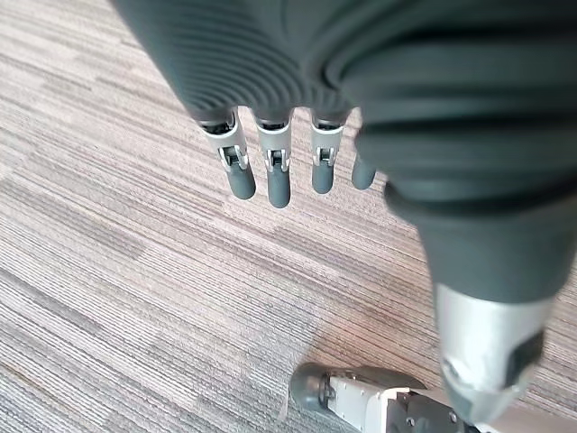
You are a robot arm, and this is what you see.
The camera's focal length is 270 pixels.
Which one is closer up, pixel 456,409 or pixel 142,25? Pixel 142,25.
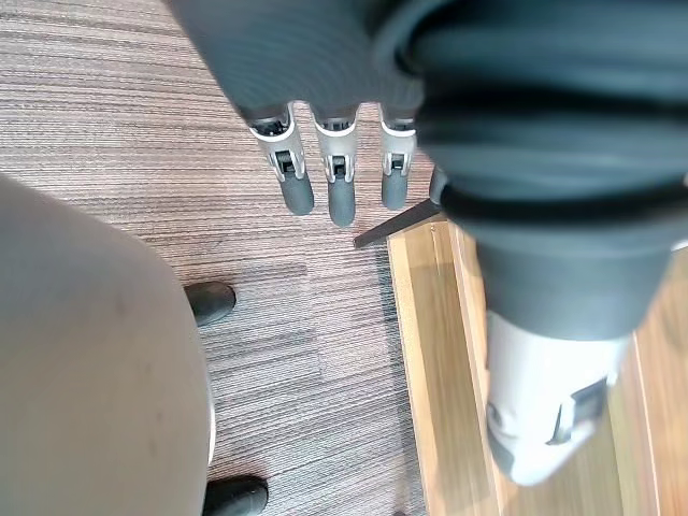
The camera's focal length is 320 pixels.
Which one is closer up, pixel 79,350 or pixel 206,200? Pixel 79,350.
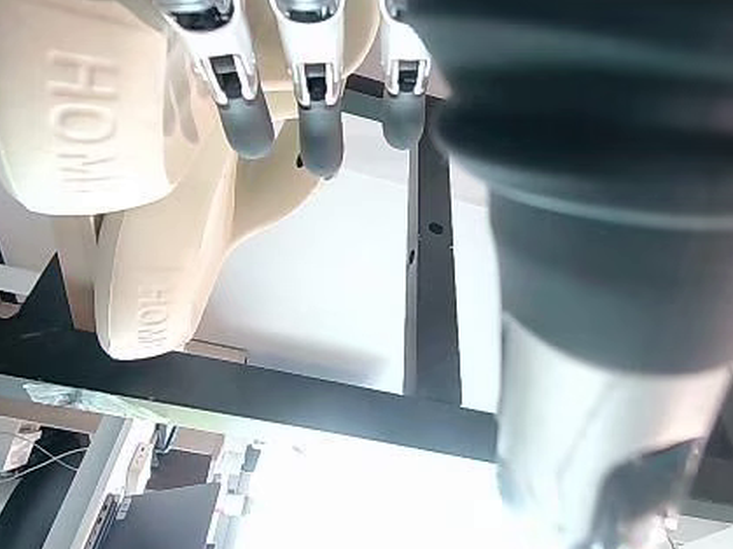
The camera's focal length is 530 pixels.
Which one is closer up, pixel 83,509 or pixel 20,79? Pixel 20,79.
